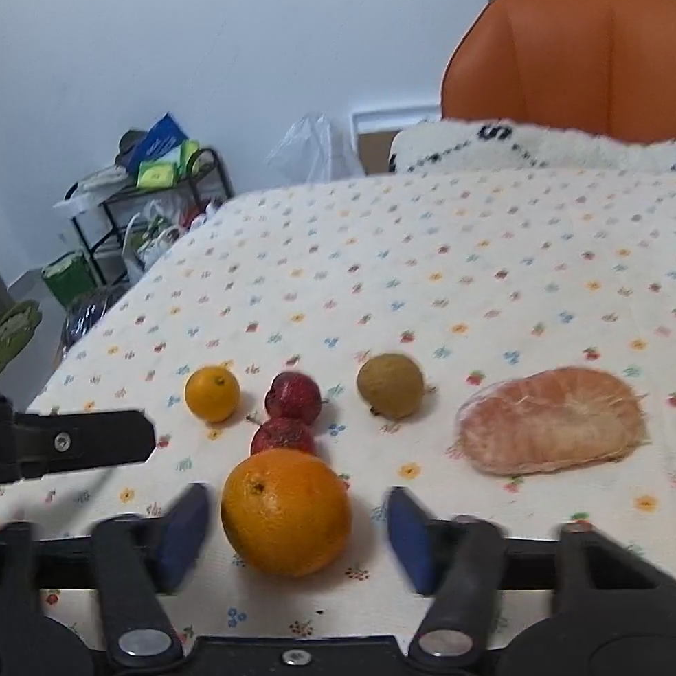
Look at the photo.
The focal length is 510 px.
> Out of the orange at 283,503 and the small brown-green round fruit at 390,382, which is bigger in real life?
orange
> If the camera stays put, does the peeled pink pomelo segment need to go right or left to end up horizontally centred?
left
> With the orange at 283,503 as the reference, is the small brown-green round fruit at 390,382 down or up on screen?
up
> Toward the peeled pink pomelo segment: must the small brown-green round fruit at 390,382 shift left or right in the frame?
right
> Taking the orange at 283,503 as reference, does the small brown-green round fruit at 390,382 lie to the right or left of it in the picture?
right
